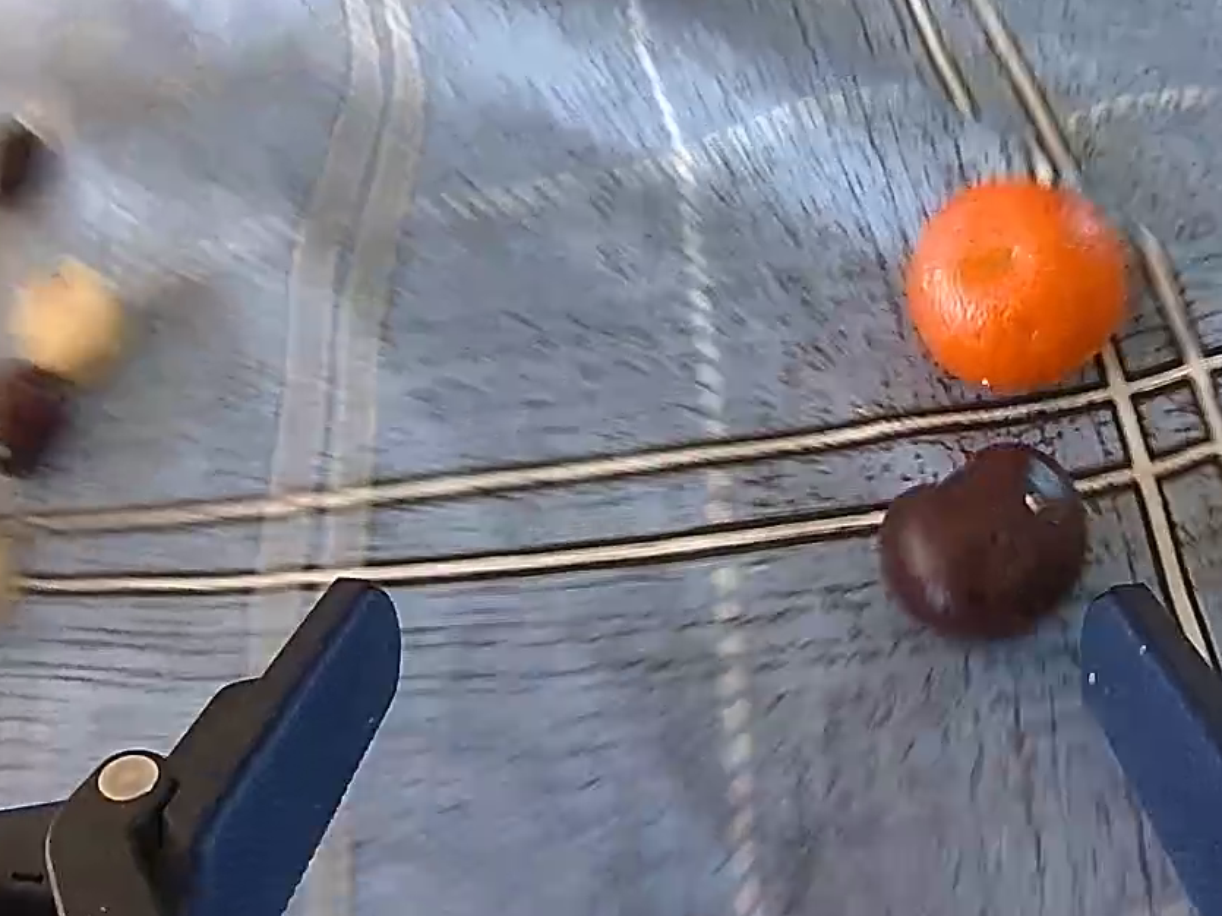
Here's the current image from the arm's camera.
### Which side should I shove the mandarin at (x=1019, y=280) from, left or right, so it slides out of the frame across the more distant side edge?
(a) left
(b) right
b

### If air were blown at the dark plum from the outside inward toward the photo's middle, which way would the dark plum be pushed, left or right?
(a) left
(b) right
a

